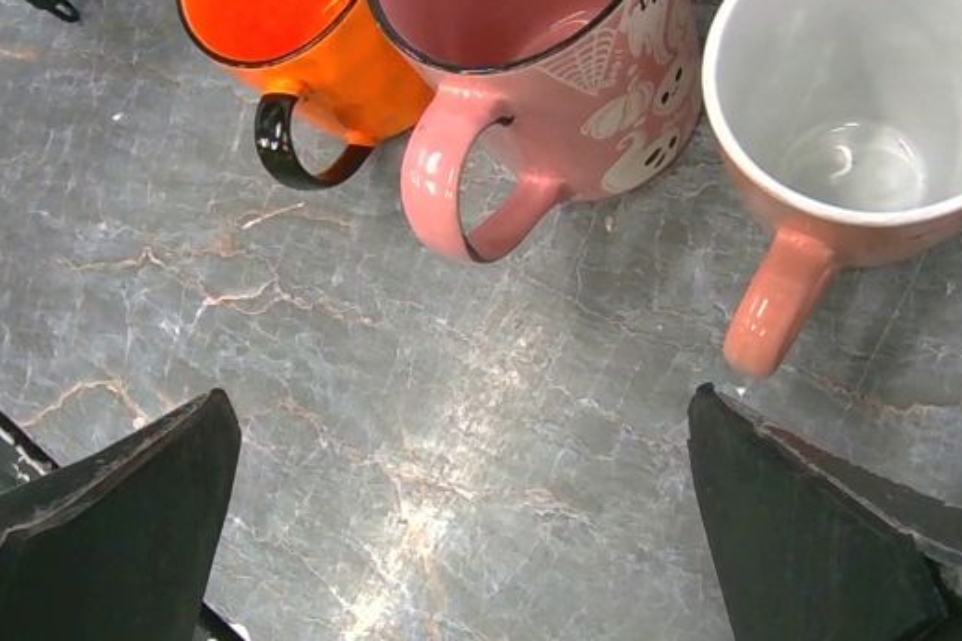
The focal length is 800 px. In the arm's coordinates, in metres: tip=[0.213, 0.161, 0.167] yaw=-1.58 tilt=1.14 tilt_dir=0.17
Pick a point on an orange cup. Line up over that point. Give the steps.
Orange cup: pixel (274, 12)
Where the gripper would land: (615, 451)
Offset right in the image ≈ -0.126 m
Offset up in the image ≈ 0.179 m
Image right, in the arm's axes = (cos(yaw), sin(yaw)) = (cos(-1.58), sin(-1.58)) = (-0.009, -1.000)
Image up, in the arm's axes = (-sin(yaw), cos(yaw)) = (1.000, -0.009)
Move = offset right * image right + offset up * image up = -0.126 * (-0.009, -1.000) + 0.179 * (1.000, -0.009) = (0.180, 0.124) m
Goal = tip + move = (0.213, 0.161) + (0.180, 0.124) = (0.393, 0.285) m
Distance to move = sqrt(0.180^2 + 0.124^2) = 0.219 m
Lined up to begin with (within 0.02 m)? 0.219 >= 0.02, so no
